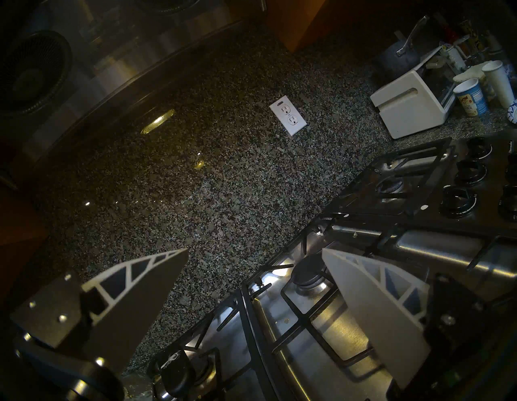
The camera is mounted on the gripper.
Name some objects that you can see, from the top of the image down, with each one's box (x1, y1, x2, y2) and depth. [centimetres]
- wooden cabinet: [266, 0, 408, 52], 48.8 cm
- white toaster: [370, 47, 456, 139], 47.4 cm
- white electrical outlet: [270, 96, 307, 136], 58.1 cm
- stainless steel gas stove: [147, 130, 517, 401], 26.3 cm

